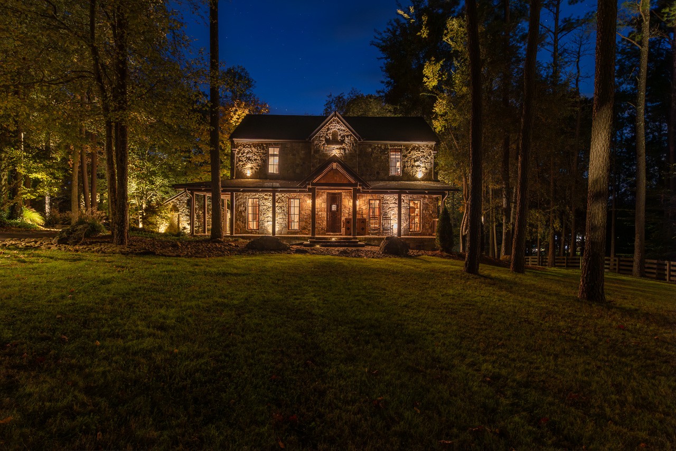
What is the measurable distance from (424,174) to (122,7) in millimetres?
18156

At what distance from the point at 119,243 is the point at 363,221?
13363mm

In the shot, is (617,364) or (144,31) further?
(144,31)

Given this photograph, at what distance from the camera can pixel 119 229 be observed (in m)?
10.9

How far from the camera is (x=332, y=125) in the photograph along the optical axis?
21.4 m

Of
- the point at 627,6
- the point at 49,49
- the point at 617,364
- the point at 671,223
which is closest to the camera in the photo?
the point at 617,364

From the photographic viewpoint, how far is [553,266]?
67.6 feet

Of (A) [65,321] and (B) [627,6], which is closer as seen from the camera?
(A) [65,321]

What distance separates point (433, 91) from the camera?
2556 centimetres

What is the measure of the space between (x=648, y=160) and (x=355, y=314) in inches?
1182

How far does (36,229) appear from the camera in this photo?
15.9 meters

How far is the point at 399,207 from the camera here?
1986 cm

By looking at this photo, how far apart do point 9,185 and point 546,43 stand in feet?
108

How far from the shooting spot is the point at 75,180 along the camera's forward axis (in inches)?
752

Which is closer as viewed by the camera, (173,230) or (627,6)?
(627,6)

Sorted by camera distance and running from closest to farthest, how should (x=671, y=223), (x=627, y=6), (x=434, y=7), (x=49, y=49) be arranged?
1. (x=49, y=49)
2. (x=627, y=6)
3. (x=671, y=223)
4. (x=434, y=7)

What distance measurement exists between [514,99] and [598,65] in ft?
31.8

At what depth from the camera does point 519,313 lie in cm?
632

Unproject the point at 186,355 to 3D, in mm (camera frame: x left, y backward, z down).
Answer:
(1898, -3902, 1633)

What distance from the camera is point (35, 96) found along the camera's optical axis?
1190 cm

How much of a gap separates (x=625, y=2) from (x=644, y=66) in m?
3.32

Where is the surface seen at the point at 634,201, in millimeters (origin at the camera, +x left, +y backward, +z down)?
(-25650, -26906, -2033)

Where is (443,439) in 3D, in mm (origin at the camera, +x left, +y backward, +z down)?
(-966, -2838, 1949)
